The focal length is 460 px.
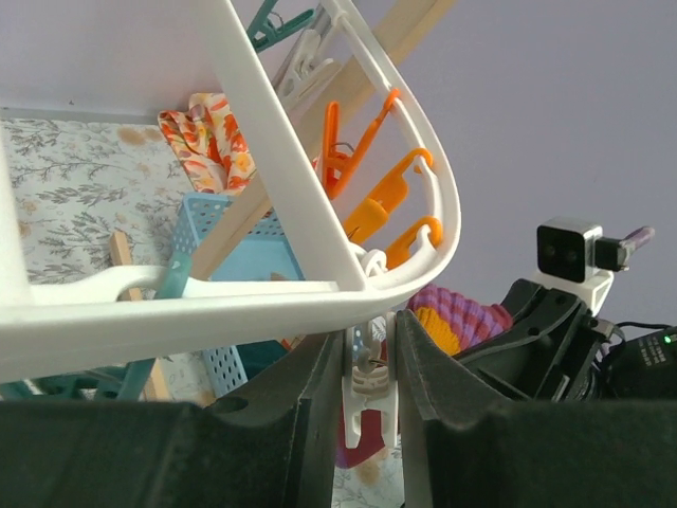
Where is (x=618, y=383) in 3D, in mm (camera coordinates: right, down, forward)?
(211, 98, 322)

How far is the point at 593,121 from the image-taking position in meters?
0.62

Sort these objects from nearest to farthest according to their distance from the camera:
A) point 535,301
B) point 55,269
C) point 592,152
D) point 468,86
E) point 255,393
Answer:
point 255,393
point 535,301
point 55,269
point 592,152
point 468,86

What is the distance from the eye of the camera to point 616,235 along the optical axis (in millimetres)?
629

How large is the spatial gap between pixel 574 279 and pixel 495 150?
0.44m

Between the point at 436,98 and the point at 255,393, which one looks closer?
the point at 255,393

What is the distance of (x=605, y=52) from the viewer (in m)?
0.59

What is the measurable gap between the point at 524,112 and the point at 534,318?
0.49m

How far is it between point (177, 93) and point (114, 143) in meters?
0.15

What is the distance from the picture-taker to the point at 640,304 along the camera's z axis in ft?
2.07

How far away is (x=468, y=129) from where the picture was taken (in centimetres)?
73.5

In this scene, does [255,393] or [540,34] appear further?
[540,34]

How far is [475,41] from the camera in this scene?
69.9 centimetres

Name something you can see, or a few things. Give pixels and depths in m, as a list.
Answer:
- white peg [363, 393]: 0.131 m

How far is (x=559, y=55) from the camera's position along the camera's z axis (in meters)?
0.63

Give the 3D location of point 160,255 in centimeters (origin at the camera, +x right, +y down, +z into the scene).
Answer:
(-23.6, 0.2, 62.7)

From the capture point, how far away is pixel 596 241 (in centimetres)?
31.4

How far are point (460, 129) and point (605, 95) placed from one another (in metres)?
0.22
